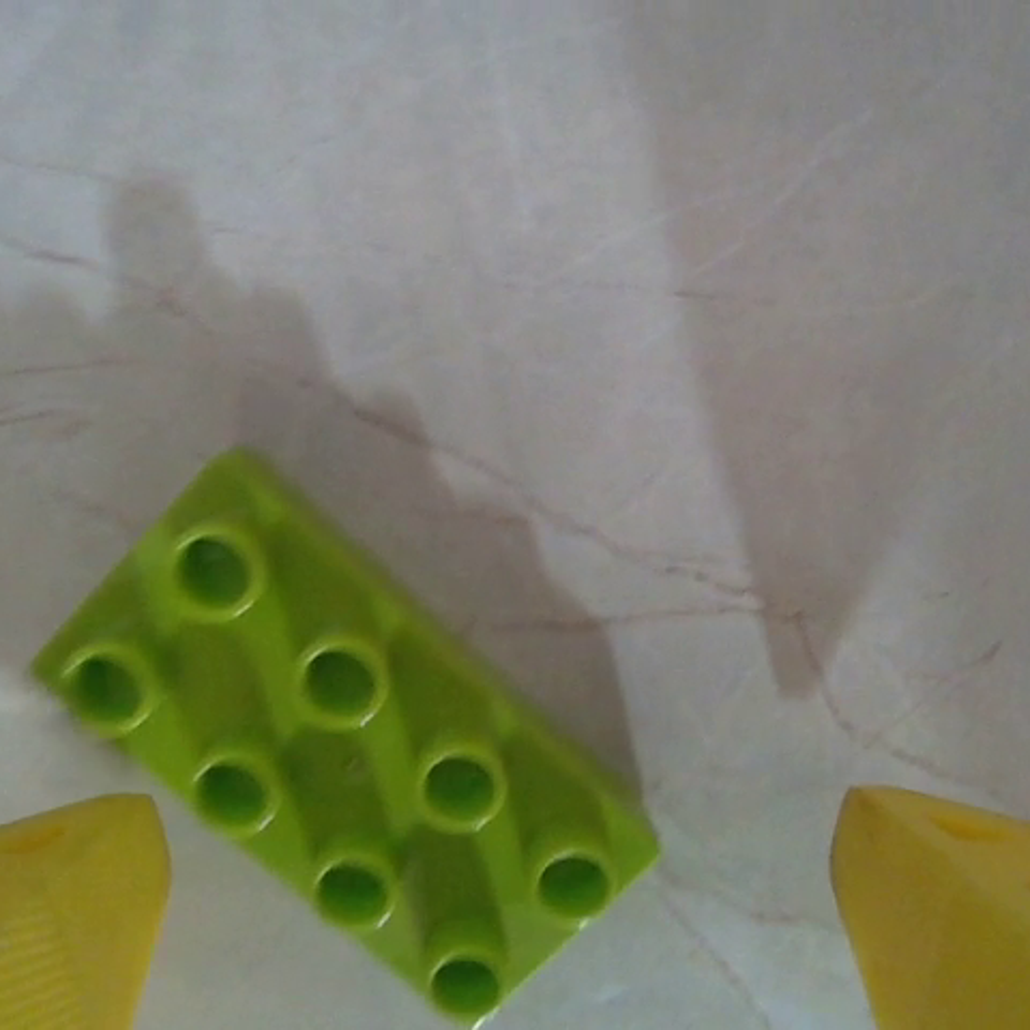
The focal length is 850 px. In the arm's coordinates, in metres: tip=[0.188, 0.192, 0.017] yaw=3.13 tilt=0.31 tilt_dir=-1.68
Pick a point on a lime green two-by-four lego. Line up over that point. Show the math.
Lime green two-by-four lego: pixel (355, 773)
Going straight down, the gripper lands at: (496, 835)
Error right in the picture ≈ -0.015 m
Error up in the picture ≈ 0.011 m
Picture right, in the arm's axes = (cos(yaw), sin(yaw)) = (cos(3.13), sin(3.13)) = (-1.000, 0.012)
Picture up, in the arm's axes = (-sin(yaw), cos(yaw)) = (-0.012, -1.000)
Move = error right · picture right + error up · picture up = -0.015 · (-1.000, 0.012) + 0.011 · (-0.012, -1.000) = (0.015, -0.011) m
Target = tip + move = (0.188, 0.192) + (0.015, -0.011) = (0.203, 0.181) m
Distance to move = √(0.015² + (-0.011)²) = 0.019 m
Already lined up (within 0.02 m)? 0.019 < 0.02, so yes
